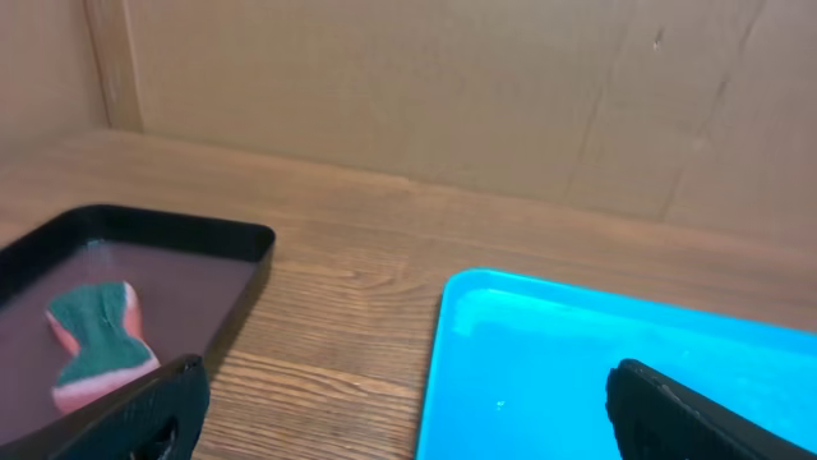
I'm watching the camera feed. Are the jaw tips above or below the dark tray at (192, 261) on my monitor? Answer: Below
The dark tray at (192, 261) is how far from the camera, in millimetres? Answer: 379 mm
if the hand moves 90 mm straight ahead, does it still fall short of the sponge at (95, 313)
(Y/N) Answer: Y
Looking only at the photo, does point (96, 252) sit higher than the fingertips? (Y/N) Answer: Y
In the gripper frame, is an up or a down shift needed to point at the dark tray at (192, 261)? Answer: Down
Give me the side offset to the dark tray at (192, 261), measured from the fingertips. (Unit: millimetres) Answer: Left by 200 mm
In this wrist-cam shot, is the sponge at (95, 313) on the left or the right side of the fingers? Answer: Left
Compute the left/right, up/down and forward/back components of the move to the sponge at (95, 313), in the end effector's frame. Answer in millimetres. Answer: Left by 213 mm, down by 101 mm, forward by 154 mm
